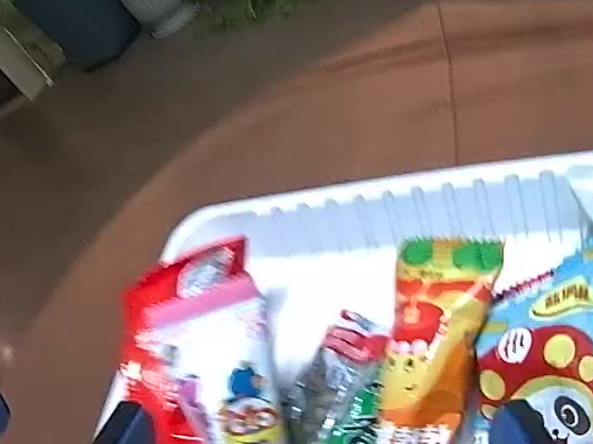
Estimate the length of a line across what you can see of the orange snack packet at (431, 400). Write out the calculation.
Physical size ≈ 2.8 cm
Opposite edges: (379, 393), (464, 406)
Size in pixels = √((464 - 379)² + (406 - 393)²) = 86 px
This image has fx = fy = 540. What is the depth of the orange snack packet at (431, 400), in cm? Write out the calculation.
Depth = focal length × physical size / size in pixels = 540 × 2.8 / 86 = 17.6 cm
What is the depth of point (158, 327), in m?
0.20
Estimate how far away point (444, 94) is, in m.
0.29
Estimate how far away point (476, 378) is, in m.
0.16
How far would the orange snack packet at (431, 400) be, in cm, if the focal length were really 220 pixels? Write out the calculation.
Depth = focal length × physical size / size in pixels = 220 × 2.8 / 86 = 7.2 cm
